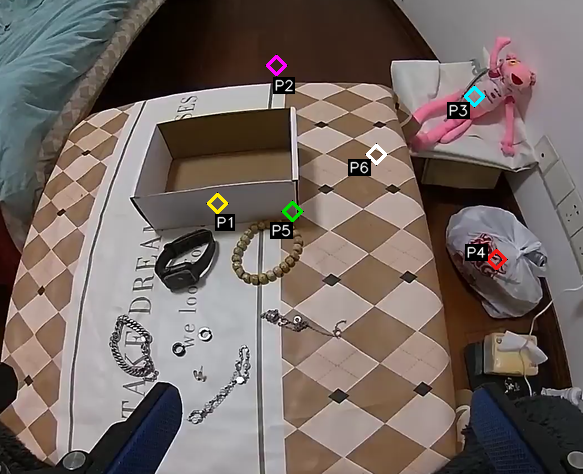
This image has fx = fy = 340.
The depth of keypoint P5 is 0.384 m.
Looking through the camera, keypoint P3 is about 0.781 m away.
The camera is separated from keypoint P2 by 1.329 m.
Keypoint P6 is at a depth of 0.444 m.
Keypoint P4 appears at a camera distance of 0.638 m.
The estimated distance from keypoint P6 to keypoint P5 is 0.151 m.
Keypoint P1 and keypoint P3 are 0.780 m apart.
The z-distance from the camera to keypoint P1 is 0.363 m.
